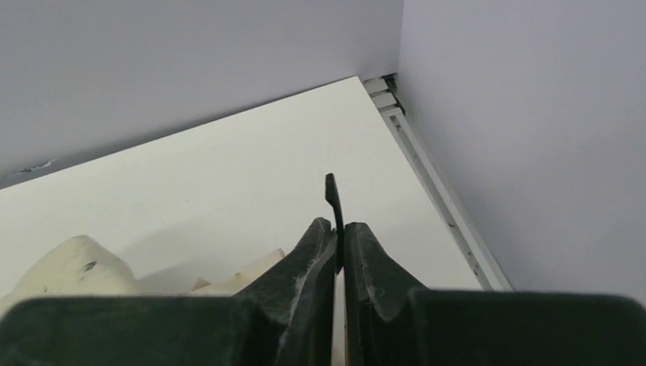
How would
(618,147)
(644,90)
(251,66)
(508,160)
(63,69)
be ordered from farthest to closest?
(251,66) → (63,69) → (508,160) → (618,147) → (644,90)

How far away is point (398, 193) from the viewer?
0.465 m

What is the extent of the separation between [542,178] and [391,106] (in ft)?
0.901

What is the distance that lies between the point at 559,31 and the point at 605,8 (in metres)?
0.040

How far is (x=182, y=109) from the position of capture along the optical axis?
0.527 m

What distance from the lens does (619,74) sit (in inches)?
8.83

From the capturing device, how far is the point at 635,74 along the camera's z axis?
21.5 centimetres

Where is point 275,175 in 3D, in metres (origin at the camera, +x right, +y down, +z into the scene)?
(-0.056, -0.009, 0.494)

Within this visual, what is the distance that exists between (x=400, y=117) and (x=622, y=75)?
33.4cm

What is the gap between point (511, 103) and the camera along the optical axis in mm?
338

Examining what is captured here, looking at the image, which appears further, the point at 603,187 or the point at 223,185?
the point at 223,185

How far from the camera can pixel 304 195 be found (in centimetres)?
47.6

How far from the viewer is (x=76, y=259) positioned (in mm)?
343

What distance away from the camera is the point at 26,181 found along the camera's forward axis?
1.719ft

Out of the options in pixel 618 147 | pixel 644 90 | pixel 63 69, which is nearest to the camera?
pixel 644 90

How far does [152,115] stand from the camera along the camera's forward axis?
1.711ft

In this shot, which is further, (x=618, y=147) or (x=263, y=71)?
(x=263, y=71)

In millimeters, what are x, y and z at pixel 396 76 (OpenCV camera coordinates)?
(108, -156, 589)

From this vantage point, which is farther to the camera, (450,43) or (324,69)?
(324,69)

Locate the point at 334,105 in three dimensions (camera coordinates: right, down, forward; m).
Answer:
(0.017, -0.105, 0.551)

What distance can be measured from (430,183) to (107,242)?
1.232 ft

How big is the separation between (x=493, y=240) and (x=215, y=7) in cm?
38.7

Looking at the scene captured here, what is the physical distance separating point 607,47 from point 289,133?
0.369 m
